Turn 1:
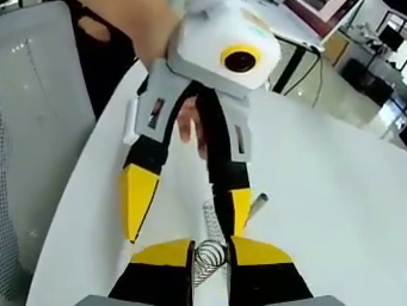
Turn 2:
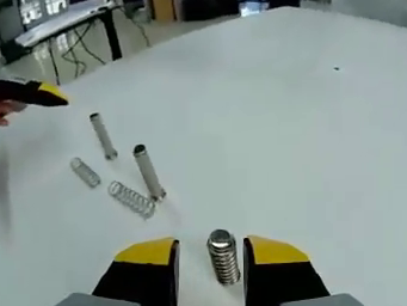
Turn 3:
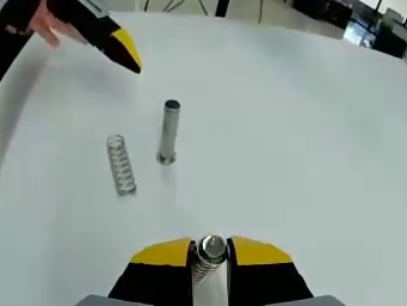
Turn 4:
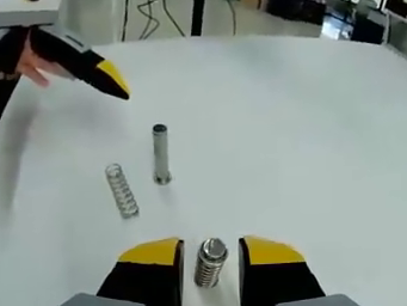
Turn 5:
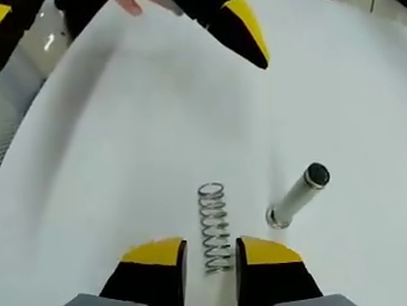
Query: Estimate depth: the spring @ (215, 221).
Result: Around 0.143 meters
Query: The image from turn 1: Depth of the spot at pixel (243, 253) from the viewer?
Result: Around 0.093 meters
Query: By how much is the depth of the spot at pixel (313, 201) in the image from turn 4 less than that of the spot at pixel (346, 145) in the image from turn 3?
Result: 0.056 meters
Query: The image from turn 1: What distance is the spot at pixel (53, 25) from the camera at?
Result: Around 0.212 meters
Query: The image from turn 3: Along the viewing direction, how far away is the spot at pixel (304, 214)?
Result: Around 0.199 meters
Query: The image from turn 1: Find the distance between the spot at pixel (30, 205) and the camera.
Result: Around 0.214 meters
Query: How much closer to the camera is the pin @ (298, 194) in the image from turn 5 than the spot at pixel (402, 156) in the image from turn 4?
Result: 0.172 meters
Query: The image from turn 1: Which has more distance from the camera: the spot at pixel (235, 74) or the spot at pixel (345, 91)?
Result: The spot at pixel (345, 91)
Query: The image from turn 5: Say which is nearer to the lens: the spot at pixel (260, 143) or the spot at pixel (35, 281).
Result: The spot at pixel (35, 281)
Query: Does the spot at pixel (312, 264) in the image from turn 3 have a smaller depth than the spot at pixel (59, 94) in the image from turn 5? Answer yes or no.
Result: Yes
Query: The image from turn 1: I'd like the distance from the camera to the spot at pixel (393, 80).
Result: Around 3.855 meters
